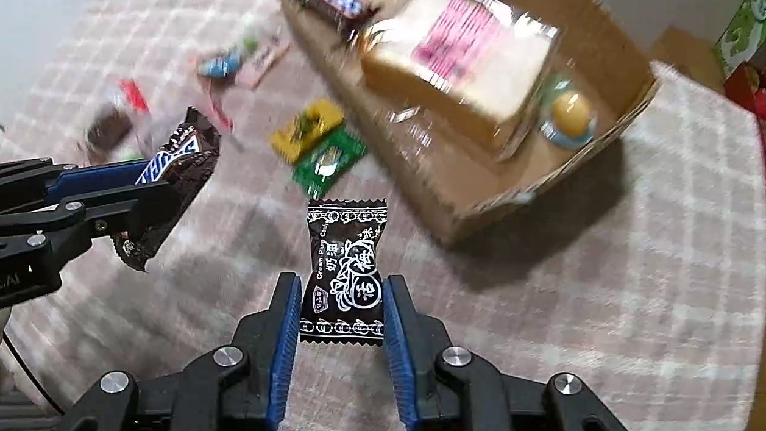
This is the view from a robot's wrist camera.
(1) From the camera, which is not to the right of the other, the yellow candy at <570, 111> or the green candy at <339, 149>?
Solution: the green candy
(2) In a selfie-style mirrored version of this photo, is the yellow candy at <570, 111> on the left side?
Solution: yes
